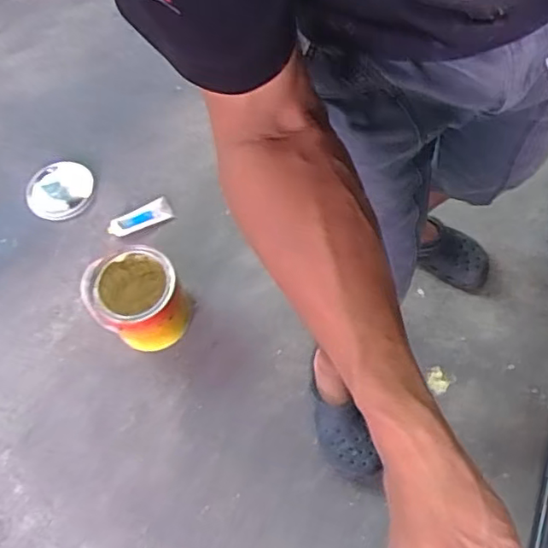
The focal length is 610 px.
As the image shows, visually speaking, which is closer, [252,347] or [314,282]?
[314,282]

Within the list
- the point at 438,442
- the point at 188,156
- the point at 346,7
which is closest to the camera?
the point at 438,442

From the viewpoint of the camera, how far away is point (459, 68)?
0.556 metres

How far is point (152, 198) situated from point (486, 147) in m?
0.840

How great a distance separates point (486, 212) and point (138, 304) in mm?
766

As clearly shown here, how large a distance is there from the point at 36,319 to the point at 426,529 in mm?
1126

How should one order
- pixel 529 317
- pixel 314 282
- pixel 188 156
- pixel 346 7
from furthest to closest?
pixel 188 156
pixel 529 317
pixel 346 7
pixel 314 282

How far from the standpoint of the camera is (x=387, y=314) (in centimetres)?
35.9

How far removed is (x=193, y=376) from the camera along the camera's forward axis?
1.225 meters

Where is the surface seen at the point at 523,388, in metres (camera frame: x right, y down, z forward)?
(0.481, 0.221, 1.151)

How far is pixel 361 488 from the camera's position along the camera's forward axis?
1.093 m

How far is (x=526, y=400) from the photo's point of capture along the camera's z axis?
1.142 metres

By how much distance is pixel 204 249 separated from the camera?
1.342 metres

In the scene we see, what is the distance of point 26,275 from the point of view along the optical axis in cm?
136.7

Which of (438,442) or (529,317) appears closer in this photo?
(438,442)

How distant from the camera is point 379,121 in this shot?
56.3 cm

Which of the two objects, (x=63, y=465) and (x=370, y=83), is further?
(x=63, y=465)

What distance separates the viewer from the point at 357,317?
0.351 metres

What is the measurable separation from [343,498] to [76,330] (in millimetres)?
639

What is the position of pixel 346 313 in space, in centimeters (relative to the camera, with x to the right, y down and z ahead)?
(4.2, 2.3, 35.2)

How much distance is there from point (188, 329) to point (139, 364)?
0.121 m

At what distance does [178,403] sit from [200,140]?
0.671 m

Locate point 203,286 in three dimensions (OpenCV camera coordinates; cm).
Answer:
(-14.9, 2.6, 130.1)
